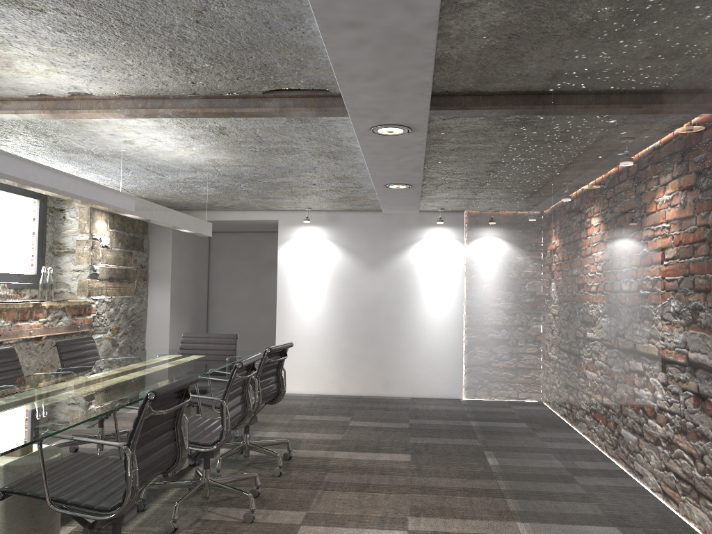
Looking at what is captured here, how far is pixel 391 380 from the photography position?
7.10 metres

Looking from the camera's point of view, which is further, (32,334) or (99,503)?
(32,334)

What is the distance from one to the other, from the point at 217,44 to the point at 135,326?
17.5 feet

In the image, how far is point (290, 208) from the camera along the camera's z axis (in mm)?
7109

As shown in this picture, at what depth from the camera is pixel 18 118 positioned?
3163 millimetres

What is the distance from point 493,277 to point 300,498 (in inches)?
81.7

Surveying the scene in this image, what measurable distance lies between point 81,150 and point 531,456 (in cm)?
351

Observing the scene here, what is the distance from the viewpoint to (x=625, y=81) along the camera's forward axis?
176 centimetres

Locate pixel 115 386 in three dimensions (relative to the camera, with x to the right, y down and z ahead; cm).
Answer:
(-120, 60, 309)

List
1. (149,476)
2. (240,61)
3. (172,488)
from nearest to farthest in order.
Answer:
(149,476) < (240,61) < (172,488)

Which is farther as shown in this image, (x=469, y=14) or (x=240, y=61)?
(x=240, y=61)

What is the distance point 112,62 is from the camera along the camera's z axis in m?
2.60

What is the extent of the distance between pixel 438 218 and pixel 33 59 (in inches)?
201

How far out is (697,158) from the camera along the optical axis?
1307 millimetres

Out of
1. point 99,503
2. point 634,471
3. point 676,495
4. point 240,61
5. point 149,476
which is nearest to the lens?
point 676,495

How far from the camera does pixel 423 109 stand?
2723mm

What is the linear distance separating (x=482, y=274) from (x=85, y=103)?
3.34 metres

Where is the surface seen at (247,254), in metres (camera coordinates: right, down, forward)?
(-1.54, -0.17, 8.71)

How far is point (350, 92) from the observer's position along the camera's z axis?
2.51 metres

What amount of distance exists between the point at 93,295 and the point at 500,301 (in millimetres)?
4105

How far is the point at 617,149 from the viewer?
1825 millimetres

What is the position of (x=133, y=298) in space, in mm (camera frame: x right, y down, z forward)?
(-2536, 361, 7040)

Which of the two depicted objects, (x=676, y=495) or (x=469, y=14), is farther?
(x=469, y=14)
